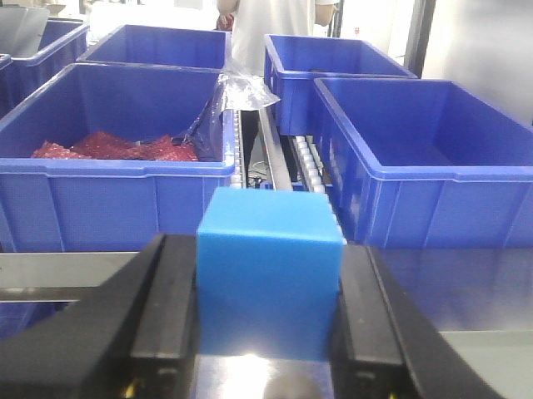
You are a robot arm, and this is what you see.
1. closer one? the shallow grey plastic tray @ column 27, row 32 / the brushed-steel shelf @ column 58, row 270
brushed-steel shelf
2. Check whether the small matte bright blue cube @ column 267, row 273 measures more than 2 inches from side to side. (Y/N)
N
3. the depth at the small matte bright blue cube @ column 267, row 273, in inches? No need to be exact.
4
